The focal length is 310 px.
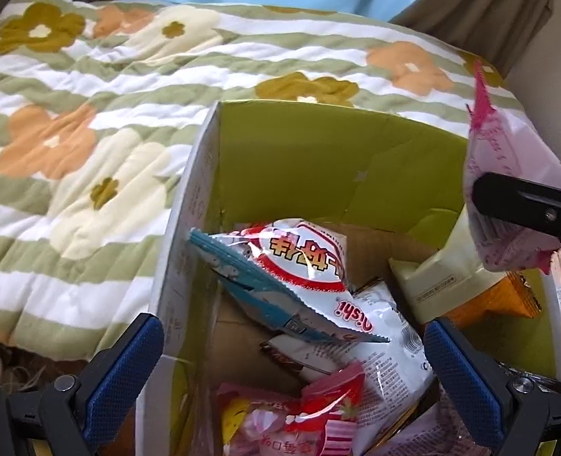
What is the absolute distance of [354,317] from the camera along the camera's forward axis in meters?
0.17

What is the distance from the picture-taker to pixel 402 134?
0.22 m

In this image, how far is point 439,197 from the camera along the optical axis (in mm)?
260

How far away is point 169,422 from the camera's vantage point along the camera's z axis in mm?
135

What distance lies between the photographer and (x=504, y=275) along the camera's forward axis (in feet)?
0.59

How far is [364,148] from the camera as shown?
0.23m

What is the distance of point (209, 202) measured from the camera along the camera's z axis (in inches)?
8.33

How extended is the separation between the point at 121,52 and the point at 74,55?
146 mm

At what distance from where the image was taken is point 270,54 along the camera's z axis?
30.14 inches

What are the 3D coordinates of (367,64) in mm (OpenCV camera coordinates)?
(244, -471, 790)

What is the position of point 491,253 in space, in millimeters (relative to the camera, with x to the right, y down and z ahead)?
(97, 12, 121)

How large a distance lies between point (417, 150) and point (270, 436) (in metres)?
0.23

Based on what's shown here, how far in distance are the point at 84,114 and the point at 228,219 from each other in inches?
23.41

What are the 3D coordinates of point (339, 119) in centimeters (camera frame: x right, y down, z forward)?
(4.2, -7.8, 21.4)

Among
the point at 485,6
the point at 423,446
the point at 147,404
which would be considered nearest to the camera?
the point at 147,404

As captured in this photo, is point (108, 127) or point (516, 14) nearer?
point (108, 127)

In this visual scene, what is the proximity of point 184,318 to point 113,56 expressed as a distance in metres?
0.84

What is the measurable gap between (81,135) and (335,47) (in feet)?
2.37

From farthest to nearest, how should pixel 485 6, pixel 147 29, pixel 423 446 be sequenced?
pixel 485 6
pixel 147 29
pixel 423 446

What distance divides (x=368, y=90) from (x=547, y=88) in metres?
0.88

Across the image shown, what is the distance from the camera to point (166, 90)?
651 millimetres

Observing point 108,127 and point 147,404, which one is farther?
point 108,127

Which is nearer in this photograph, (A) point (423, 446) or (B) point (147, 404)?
(B) point (147, 404)
